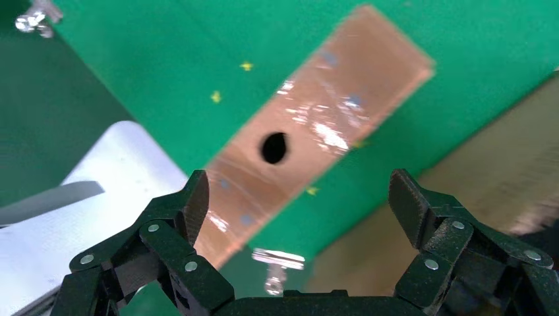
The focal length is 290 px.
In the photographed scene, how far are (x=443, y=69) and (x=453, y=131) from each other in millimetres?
78

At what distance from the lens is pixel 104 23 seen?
43.9 cm

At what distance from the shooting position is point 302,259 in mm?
452

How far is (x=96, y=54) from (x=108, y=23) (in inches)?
2.10

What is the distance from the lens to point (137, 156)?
1.590ft

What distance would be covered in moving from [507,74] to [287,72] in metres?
0.265

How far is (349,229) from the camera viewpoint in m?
0.424

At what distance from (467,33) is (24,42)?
2.205 feet

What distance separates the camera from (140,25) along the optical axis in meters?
0.427

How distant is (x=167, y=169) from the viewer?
477 millimetres

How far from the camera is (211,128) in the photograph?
43.7 centimetres

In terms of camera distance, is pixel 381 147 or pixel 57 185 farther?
pixel 57 185

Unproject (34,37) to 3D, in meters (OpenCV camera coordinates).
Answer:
(-0.411, -0.207, 0.474)

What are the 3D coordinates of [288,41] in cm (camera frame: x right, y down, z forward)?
(0.9, -16.1, 38.3)

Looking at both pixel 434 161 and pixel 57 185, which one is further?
pixel 57 185

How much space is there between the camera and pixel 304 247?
447 millimetres

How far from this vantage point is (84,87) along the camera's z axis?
0.475 m

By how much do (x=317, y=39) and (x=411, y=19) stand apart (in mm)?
115

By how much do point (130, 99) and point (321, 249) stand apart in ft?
1.260

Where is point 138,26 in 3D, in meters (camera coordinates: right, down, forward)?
(-0.215, -0.202, 0.428)
